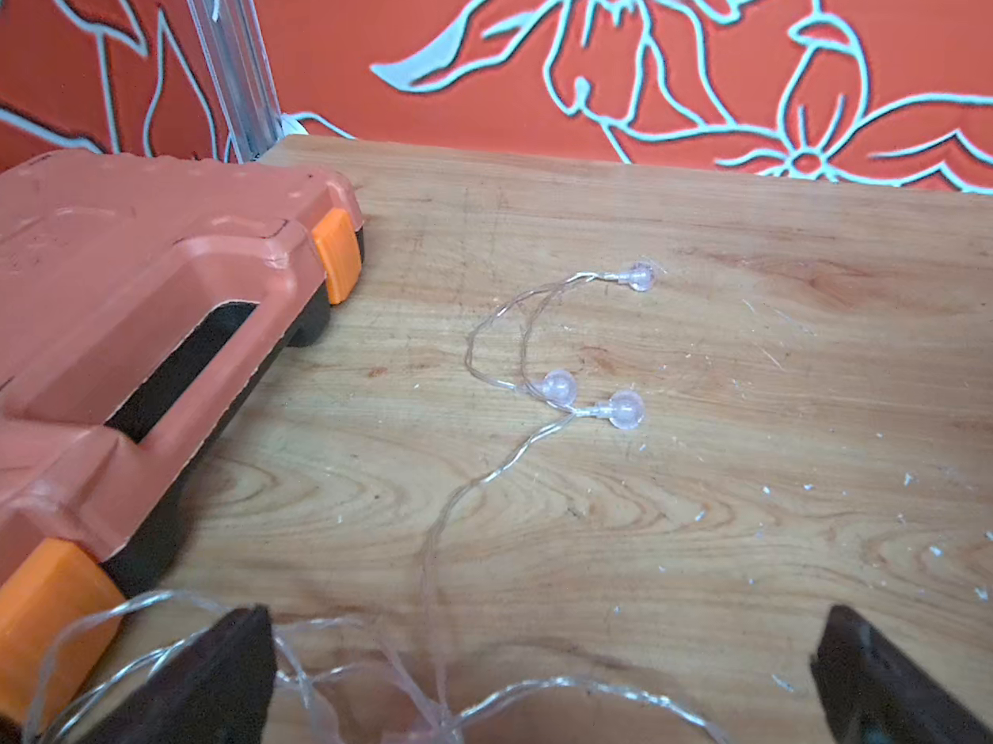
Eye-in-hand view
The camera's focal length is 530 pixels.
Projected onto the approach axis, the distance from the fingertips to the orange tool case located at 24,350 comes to 10cm.
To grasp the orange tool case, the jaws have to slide left.
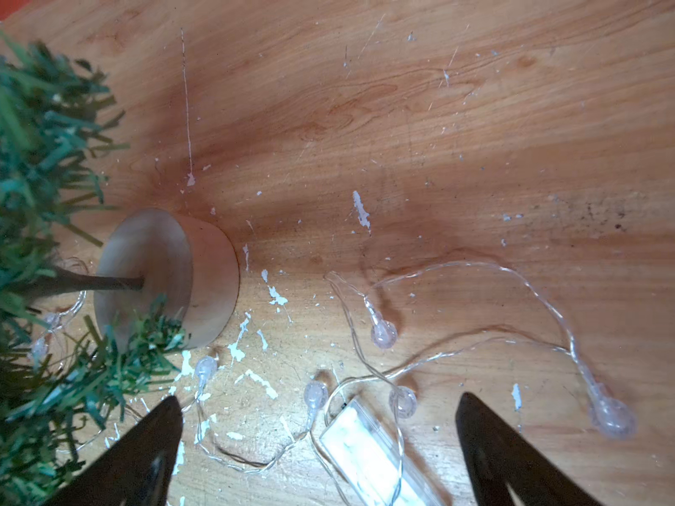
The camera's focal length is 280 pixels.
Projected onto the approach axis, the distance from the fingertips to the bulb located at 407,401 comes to 6cm.
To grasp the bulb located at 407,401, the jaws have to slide right.
